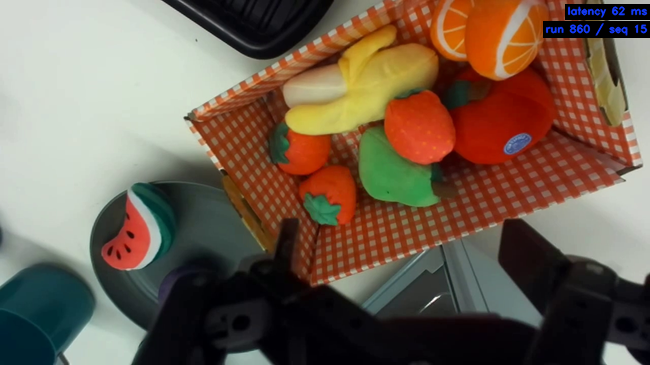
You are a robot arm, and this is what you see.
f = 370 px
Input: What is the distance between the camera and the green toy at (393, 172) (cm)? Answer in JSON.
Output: {"estimate_cm": 30}
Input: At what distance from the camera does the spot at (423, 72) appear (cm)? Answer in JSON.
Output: {"estimate_cm": 29}
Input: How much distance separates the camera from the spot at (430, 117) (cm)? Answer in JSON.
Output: {"estimate_cm": 26}
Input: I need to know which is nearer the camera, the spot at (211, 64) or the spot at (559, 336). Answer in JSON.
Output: {"estimate": "spot at (559, 336)"}
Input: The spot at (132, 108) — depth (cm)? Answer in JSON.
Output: {"estimate_cm": 38}
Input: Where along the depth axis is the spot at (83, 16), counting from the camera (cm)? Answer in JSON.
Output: {"estimate_cm": 34}
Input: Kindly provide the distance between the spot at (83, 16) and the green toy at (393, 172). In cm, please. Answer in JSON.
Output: {"estimate_cm": 31}
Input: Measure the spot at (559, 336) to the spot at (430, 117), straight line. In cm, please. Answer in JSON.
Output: {"estimate_cm": 20}
